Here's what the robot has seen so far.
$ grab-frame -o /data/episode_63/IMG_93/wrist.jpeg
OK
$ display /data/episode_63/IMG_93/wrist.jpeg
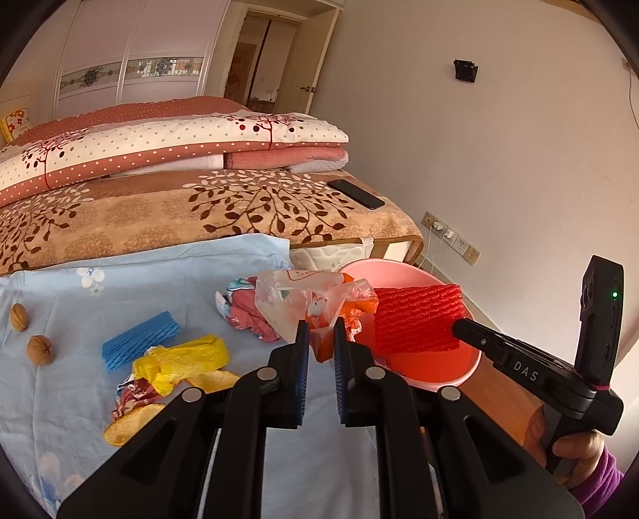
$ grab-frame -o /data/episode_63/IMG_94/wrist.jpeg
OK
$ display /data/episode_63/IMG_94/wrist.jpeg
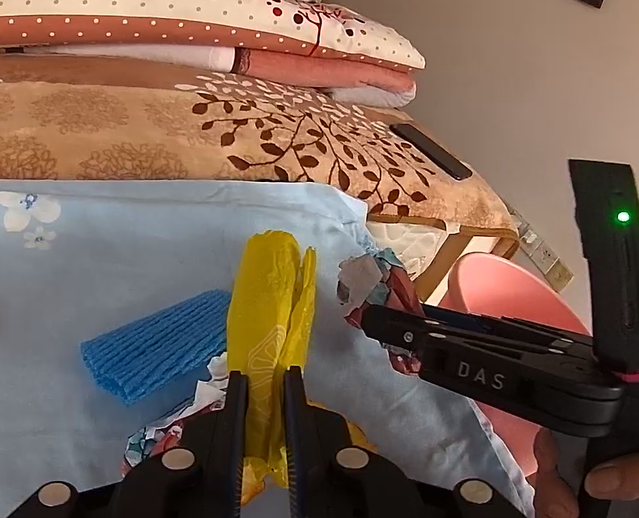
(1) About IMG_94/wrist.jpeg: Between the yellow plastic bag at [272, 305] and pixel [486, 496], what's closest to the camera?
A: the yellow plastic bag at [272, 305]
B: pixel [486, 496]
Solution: B
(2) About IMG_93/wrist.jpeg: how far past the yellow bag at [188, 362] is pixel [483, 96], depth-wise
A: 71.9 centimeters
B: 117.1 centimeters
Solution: A
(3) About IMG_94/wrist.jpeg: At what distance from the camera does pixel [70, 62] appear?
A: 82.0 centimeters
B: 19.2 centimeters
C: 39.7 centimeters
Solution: C
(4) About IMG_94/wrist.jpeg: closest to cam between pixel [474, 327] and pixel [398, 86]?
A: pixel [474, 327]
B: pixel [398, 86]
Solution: A
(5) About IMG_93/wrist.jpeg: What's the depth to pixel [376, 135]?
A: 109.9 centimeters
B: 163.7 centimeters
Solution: B
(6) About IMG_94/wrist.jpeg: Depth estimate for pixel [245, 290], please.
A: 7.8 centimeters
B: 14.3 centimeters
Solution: B
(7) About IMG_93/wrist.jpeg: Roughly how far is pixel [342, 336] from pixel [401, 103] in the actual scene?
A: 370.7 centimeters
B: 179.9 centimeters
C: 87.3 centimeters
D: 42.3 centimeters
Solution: B
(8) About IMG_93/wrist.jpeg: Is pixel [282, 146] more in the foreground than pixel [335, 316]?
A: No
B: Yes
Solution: A
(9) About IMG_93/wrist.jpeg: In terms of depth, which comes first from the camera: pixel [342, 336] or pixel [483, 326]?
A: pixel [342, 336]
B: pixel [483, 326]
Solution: A
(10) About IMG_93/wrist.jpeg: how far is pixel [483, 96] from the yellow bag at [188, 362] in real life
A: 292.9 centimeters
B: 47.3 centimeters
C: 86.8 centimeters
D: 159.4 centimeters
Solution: D
